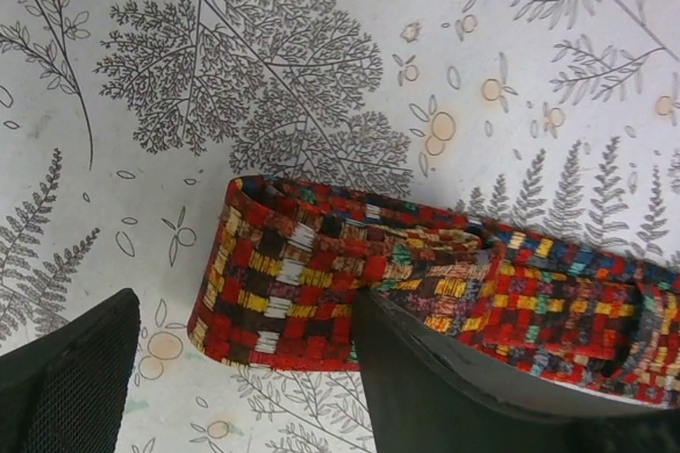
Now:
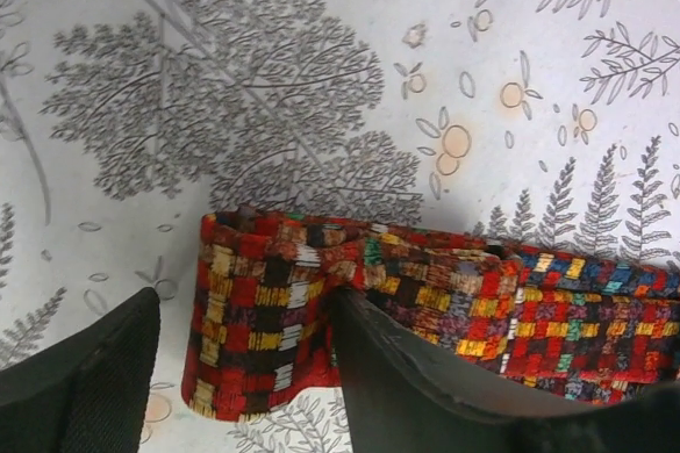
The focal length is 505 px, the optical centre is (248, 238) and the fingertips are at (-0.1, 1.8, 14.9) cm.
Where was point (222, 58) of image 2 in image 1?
[248, 38]
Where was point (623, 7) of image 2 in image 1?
[587, 22]
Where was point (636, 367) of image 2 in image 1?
[595, 343]
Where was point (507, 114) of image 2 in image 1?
[487, 106]
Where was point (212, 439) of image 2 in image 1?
[216, 381]
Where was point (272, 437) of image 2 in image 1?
[270, 384]
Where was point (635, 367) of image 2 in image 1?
[594, 343]
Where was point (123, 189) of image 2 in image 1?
[157, 144]
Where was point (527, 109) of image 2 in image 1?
[504, 103]
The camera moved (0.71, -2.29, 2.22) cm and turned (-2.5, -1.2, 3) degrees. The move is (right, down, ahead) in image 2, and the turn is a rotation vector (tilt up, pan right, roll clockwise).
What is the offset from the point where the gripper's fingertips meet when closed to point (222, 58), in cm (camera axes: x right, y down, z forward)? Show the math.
Same point in image 1: (248, 38)
Lens distortion: small
With the camera's turn undone = (248, 38) rotated by (2.5, 1.2, -3) degrees = (247, 12)
Disparity in y = 12 - 58 = -46 px
Pixels from centre = 12 - 238 = -226 px
Depth = (focal length * move down - pixels from centre * move ahead) / disparity = (505 * (-2.29) - (-226) * 2.22) / (-46) = (-1156.45 - (-501.72)) / (-46) = -654.73 / (-46) = 14.2 cm
Right of the camera = (x - centre x) * depth / focal length = (222 - 248) * 14.2 / 505 = -0.7 cm
Down from the camera = (y - centre y) * depth / focal length = (58 - 238) * 14.2 / 505 = -5.1 cm
Offset = (right, down, depth) - fingertips = (-0.7, -5.1, 14.2) - (-0.1, 1.8, 14.9) = (-0.6, -6.9, -0.7) cm
Is that point where the fingertips would close? no
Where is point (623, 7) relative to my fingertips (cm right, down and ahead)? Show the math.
Same point in image 1: (587, 22)
Lens distortion: small
With the camera's turn undone = (587, 22) rotated by (2.5, 1.2, -3) degrees = (597, -26)
Disparity in y = -26 - 7 = -33 px
Pixels from centre = -26 - 238 = -264 px
Depth = (focal length * move down - pixels from centre * move ahead) / disparity = (505 * (-2.29) - (-264) * 2.22) / (-33) = (-1156.45 - (-586.08)) / (-33) = -570.37 / (-33) = 17.3 cm
Right of the camera ~ 13.0 cm
Down from the camera ~ -8.1 cm
Offset = (right, down, depth) - fingertips = (13.0, -8.1, 17.3) - (-0.1, 1.8, 14.9) = (13.1, -9.9, 2.4) cm
Is that point where the fingertips would close? no
